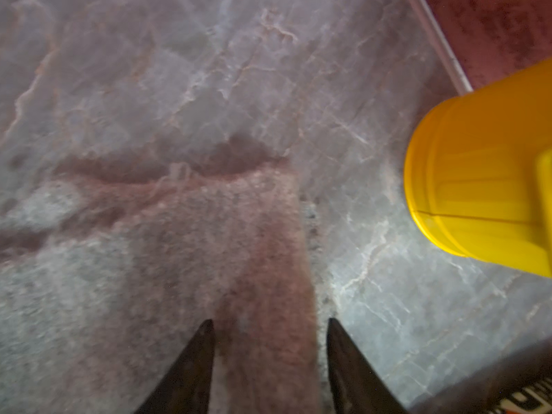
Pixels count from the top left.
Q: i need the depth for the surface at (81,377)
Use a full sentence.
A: The distance from the camera to the surface at (81,377) is 9.0 cm.
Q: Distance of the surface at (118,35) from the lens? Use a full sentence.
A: The surface at (118,35) lies at roughly 11.1 cm from the camera.
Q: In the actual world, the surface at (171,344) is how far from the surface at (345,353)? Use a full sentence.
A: The estimated distance from the surface at (345,353) to the surface at (171,344) is 6.9 cm.
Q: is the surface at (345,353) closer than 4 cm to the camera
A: No
